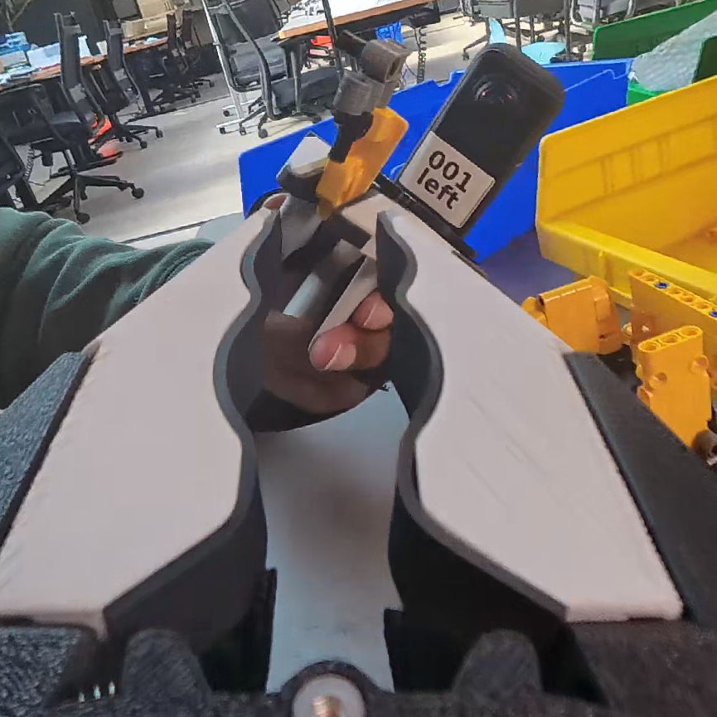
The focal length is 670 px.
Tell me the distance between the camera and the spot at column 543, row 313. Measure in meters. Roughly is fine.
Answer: 0.31 metres.
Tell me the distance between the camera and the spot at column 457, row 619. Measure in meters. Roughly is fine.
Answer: 0.08 metres.
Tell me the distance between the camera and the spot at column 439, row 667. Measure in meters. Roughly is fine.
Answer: 0.25 metres.
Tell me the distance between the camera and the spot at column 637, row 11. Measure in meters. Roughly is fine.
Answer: 3.14 metres.
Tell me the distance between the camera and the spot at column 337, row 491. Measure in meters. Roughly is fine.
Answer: 0.34 metres.
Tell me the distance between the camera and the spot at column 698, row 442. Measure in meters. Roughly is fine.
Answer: 0.26 metres.
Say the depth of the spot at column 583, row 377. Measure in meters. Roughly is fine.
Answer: 0.09 metres.
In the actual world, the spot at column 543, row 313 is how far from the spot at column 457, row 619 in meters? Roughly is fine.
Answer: 0.25 metres.
